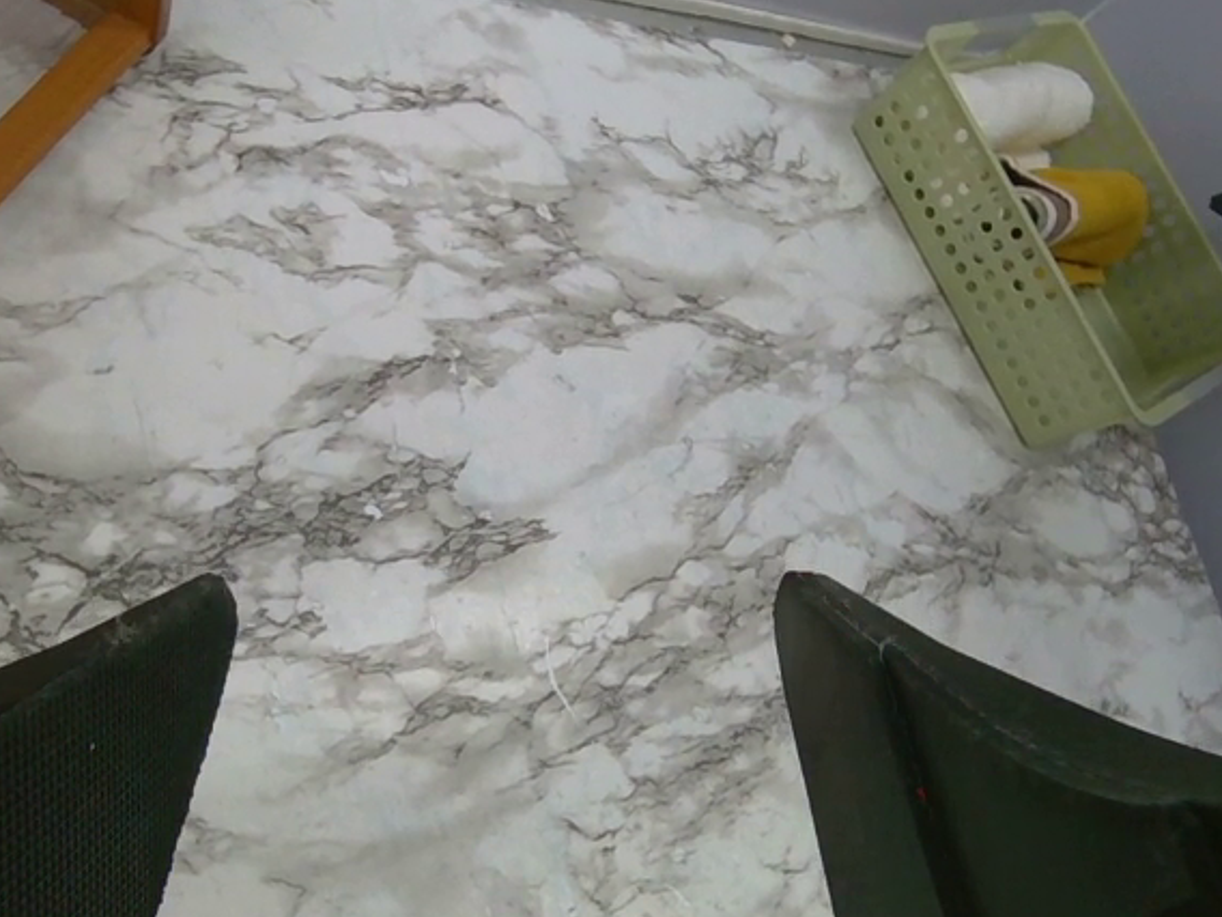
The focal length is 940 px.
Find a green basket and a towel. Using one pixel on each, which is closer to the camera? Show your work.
Green basket: at (1106, 369), depth: about 58.1 cm
Towel: at (1031, 100), depth: about 66.1 cm
Comparison: 58.1 < 66.1
Closer to the camera: green basket
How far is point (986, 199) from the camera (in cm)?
60.9
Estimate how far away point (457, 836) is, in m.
0.395
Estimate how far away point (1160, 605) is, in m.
0.669
